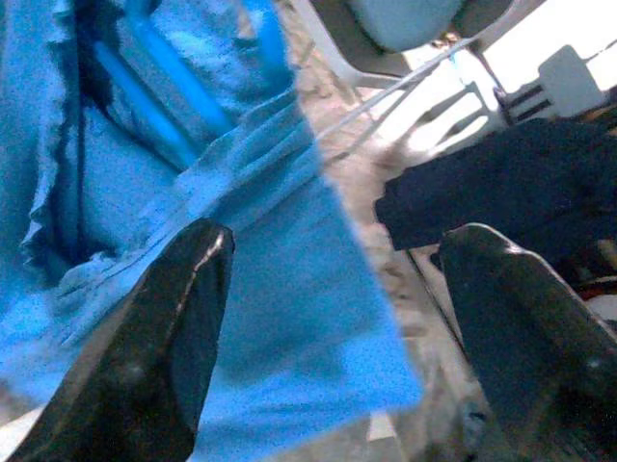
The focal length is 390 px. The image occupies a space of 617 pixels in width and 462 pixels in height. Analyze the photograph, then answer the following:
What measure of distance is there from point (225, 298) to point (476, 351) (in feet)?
0.19

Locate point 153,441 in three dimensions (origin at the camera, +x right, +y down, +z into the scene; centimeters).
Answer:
(-2.4, 3.4, 6.1)

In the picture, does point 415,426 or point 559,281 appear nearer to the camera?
point 559,281

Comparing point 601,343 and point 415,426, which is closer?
point 601,343

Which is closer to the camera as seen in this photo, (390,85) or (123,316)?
(123,316)

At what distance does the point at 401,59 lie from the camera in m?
0.99

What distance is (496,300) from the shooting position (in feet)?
0.24

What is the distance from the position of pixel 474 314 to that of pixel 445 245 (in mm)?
25

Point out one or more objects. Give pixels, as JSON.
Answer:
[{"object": "blue cloth", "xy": [280, 289]}]

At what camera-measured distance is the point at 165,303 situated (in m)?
0.07

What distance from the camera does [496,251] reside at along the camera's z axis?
0.266ft

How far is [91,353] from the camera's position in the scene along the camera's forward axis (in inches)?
2.37

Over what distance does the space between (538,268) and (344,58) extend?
0.88 meters

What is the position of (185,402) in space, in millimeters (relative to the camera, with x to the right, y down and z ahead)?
(-21, 30, 66)

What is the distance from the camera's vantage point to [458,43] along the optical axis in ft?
3.05

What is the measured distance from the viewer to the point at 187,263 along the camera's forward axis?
74 millimetres

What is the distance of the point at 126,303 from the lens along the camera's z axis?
67mm
